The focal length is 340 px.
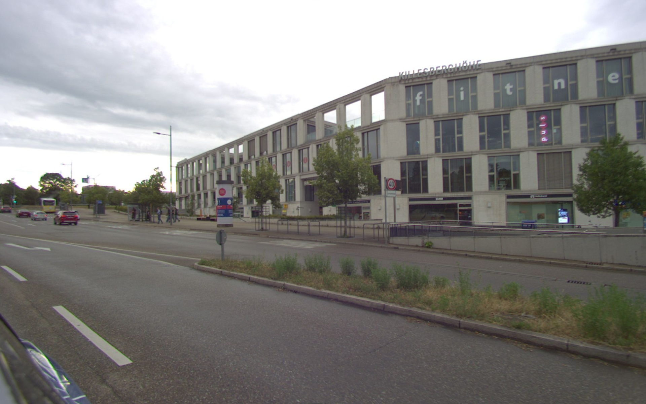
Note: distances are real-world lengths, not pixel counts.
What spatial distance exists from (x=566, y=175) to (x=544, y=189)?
225 cm

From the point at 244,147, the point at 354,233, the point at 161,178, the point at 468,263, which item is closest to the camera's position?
the point at 468,263

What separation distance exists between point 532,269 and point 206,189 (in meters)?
74.0

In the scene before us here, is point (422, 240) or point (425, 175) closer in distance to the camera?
point (422, 240)

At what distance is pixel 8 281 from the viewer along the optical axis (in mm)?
6829

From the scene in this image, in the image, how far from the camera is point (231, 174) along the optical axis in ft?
215

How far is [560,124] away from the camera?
31170 mm

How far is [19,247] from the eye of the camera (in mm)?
13899

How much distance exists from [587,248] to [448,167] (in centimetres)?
2391

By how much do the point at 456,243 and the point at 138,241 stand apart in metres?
16.6

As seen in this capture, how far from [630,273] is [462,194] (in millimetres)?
23693

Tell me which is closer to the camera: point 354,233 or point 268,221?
point 354,233

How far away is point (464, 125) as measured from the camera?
33632 mm

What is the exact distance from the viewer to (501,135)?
3265 centimetres

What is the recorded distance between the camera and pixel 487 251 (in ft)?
43.9

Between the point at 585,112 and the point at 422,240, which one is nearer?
the point at 422,240

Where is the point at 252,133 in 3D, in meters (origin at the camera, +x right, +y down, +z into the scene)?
(-11.59, -11.53, 59.45)

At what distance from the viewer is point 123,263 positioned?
9.67 meters

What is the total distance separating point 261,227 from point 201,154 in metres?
54.6

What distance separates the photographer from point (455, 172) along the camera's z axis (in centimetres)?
3414

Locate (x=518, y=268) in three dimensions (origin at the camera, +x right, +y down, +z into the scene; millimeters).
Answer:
(6146, 2002, 10307)

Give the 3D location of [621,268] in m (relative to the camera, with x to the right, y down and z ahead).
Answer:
(9.21, 1.98, 10.18)

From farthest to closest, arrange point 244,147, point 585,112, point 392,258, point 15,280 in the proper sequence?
point 244,147, point 585,112, point 392,258, point 15,280
